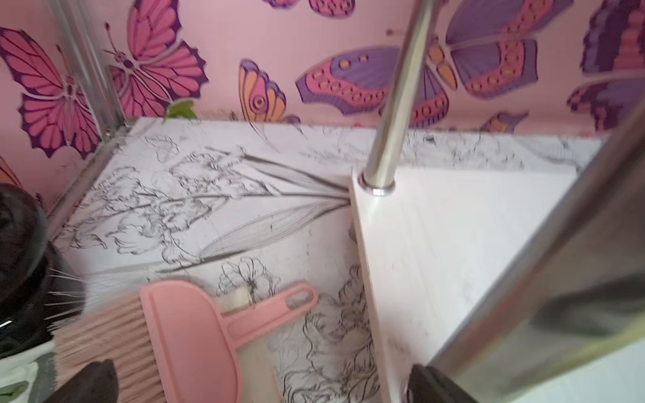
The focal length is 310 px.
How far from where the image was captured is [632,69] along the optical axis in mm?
458

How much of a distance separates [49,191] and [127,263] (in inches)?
7.96

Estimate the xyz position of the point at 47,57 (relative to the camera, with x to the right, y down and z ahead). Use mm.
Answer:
(-345, -171, 336)

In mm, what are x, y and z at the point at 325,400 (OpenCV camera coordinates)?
(0, 127, 216)

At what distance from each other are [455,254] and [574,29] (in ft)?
1.12

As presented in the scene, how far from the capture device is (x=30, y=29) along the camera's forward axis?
1.022 ft

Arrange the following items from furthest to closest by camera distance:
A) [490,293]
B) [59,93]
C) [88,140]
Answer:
[88,140] > [59,93] > [490,293]

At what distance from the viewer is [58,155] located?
361 millimetres

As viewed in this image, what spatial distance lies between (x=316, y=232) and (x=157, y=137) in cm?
25.7

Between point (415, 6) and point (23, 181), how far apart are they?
0.43 m

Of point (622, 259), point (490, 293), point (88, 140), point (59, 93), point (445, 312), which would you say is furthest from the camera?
point (88, 140)

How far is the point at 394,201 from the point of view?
26.5cm

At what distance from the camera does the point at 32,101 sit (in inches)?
12.61

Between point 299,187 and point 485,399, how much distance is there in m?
0.26

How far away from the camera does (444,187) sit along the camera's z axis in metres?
0.28

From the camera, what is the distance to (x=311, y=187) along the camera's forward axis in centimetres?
36.0

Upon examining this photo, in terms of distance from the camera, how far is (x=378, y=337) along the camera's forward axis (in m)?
0.19

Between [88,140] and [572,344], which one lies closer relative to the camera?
[572,344]

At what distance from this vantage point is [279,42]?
1.264 ft

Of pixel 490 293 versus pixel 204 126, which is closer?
pixel 490 293

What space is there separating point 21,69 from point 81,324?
0.31 metres

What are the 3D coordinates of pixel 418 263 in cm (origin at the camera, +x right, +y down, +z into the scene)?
(6.2, 4.0, 22.7)

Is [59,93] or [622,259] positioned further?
[59,93]
